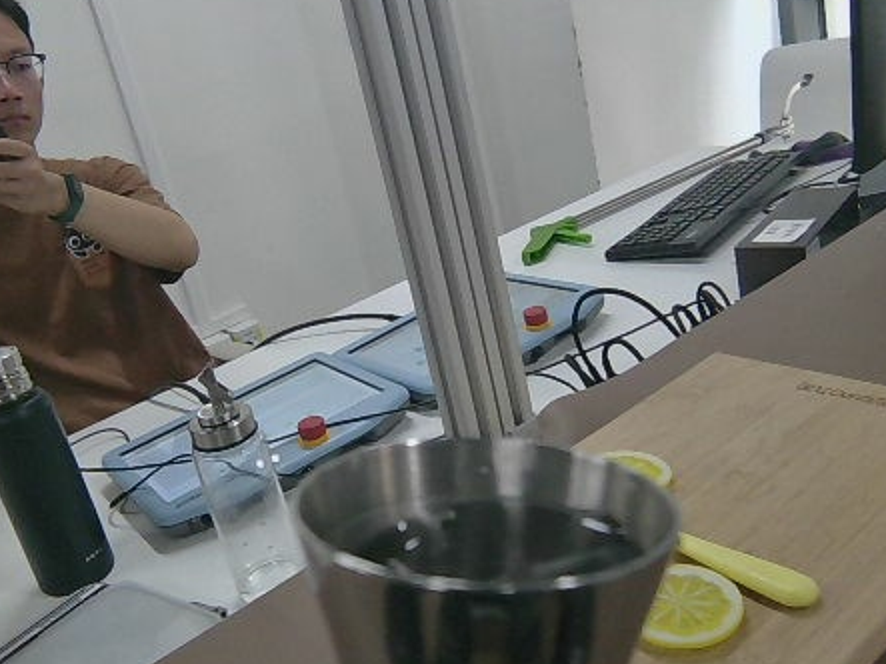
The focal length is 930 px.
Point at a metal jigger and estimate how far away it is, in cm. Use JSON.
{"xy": [551, 533], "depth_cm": 13.9}
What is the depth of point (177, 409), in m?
1.192
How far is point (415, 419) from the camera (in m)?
0.995
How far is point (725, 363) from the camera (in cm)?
70.7
